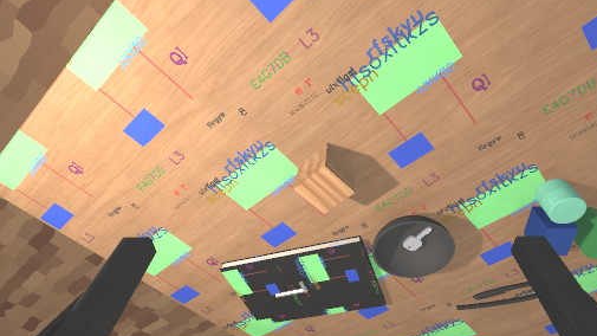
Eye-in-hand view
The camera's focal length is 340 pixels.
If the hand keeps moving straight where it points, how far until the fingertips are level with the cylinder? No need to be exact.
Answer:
194 millimetres.
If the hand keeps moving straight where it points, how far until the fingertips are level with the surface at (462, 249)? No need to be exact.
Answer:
230 millimetres.
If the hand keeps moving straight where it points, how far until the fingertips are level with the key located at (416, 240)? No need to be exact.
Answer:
223 millimetres.
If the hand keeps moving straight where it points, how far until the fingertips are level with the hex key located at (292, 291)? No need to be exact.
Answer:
226 millimetres.
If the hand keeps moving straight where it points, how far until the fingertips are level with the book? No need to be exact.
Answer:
228 millimetres.
